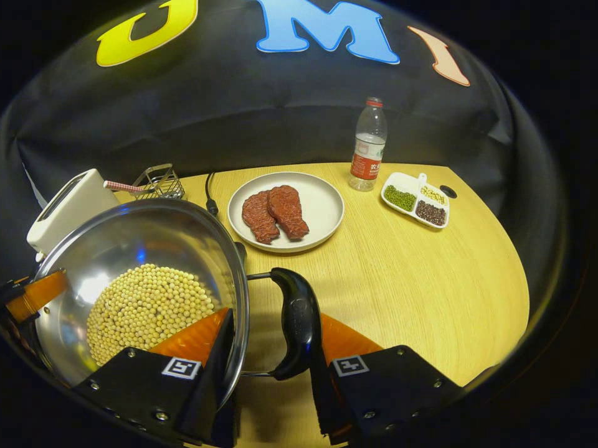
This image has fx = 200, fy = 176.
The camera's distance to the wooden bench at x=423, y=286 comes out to 0.257 meters.
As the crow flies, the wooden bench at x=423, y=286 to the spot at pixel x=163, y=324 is 0.349 meters.
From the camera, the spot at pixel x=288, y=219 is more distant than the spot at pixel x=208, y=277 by 0.155 meters.
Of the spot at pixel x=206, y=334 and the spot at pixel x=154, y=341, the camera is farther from the spot at pixel x=154, y=341.
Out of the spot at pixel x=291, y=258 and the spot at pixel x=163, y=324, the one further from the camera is the spot at pixel x=291, y=258.
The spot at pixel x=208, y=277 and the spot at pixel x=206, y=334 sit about 0.095 meters from each other.
